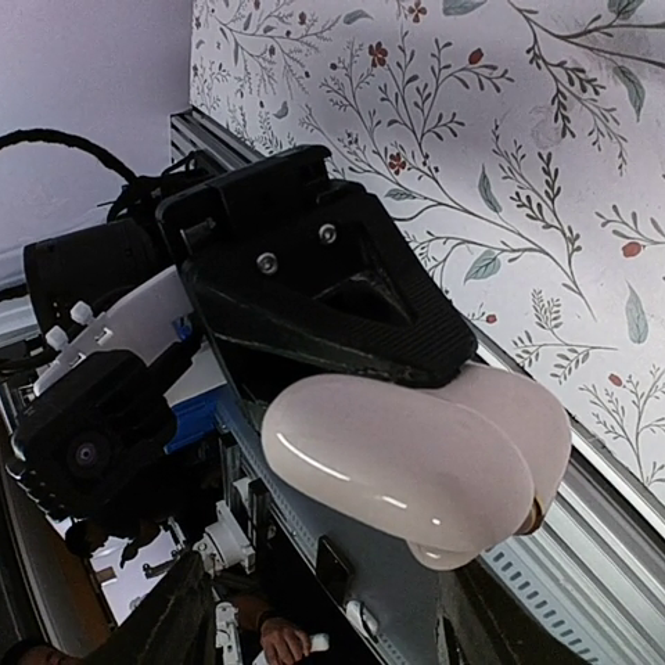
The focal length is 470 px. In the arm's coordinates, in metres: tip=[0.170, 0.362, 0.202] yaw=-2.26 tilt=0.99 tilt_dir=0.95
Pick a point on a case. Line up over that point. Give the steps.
Case: pixel (427, 459)
Spot straight below the gripper: (657, 324)
Offset right in the image: about 0.015 m, ignoring height (the point only appears left of the landing spot because of the viewpoint)
Offset up in the image: about 0.041 m, ignoring height (the point only appears below the landing spot because of the viewpoint)
Image right, in the arm's axes = (cos(yaw), sin(yaw)) = (cos(-2.26), sin(-2.26)) = (-0.636, -0.772)
Image up, in the arm's axes = (-sin(yaw), cos(yaw)) = (0.772, -0.636)
Move = offset right * image right + offset up * image up = 0.015 * (-0.636, -0.772) + 0.041 * (0.772, -0.636) = (0.022, -0.038) m
Goal = tip + move = (0.170, 0.362) + (0.022, -0.038) = (0.192, 0.324) m
Distance to move = sqrt(0.022^2 + (-0.038)^2) = 0.044 m
Lined up already (within 0.02 m)? 0.044 >= 0.02, so no
